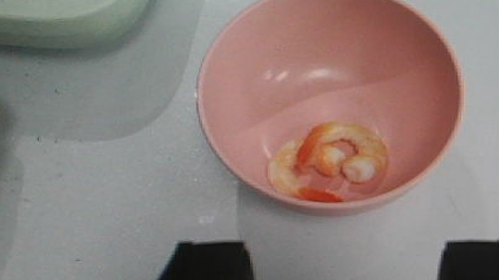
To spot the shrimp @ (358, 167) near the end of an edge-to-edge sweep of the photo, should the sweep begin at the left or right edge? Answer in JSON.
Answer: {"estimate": "left"}
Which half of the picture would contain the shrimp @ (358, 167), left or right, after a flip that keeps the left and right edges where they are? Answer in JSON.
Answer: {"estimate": "right"}
